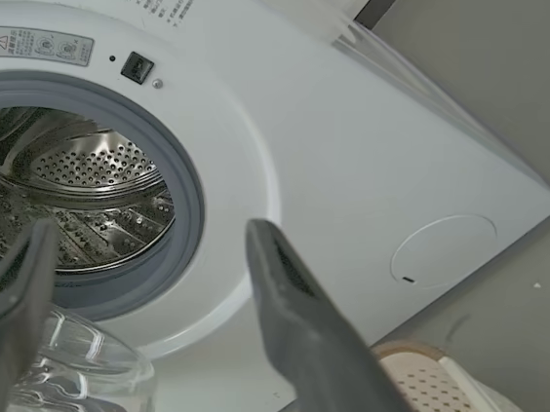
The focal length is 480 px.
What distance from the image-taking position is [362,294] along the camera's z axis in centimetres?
61.5

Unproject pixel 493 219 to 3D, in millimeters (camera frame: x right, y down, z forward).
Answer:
(220, 14, 577)

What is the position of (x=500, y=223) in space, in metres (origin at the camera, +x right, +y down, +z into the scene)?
(0.230, 0.019, 0.583)

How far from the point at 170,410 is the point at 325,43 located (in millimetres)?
573

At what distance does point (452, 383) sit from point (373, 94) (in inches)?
11.83

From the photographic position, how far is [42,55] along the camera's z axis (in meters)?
0.37

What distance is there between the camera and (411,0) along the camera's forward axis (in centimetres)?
98.8

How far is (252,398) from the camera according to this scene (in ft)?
2.41

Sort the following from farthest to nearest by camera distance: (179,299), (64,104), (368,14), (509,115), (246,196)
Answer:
(368,14)
(509,115)
(179,299)
(246,196)
(64,104)

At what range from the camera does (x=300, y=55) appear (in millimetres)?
402

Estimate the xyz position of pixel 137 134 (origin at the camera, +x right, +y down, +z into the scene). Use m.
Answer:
(-0.125, -0.066, 0.430)

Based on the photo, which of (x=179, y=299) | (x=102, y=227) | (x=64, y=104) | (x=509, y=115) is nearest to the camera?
(x=64, y=104)

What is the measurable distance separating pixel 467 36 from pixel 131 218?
2.009 ft

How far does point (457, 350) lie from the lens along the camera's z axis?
2.096 ft

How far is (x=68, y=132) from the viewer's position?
81.4 cm

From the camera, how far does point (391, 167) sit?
19.59 inches

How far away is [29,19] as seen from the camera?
34.6cm

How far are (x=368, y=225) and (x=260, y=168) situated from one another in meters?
0.13

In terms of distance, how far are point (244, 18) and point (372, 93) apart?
5.20 inches

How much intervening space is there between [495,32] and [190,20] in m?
0.58

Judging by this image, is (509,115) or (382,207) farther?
(509,115)

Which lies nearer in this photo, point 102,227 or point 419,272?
point 419,272

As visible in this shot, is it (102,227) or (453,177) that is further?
(102,227)
